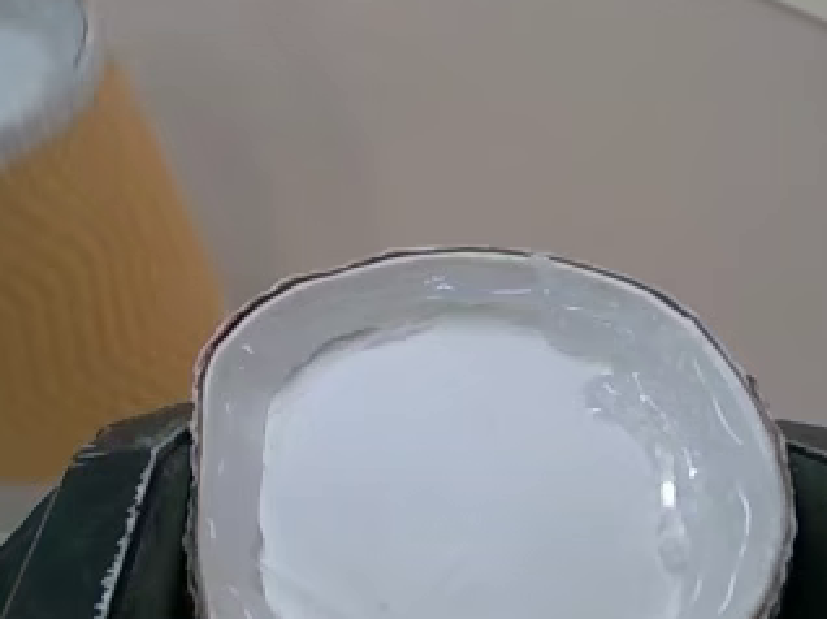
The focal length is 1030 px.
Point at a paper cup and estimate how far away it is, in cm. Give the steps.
Location: (495, 503)
Endpoints: (192, 560), (783, 568)
Span in the image = sqrt((783 - 192)^2 + (568 - 560)^2) = 591 px
True span: about 4.5 cm
Depth = focal length * true span / span in the image = 1030 * 4.5 / 591 = 7.8 cm
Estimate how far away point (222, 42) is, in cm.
29.1
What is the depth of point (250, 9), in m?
0.302
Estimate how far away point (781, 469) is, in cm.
8.3
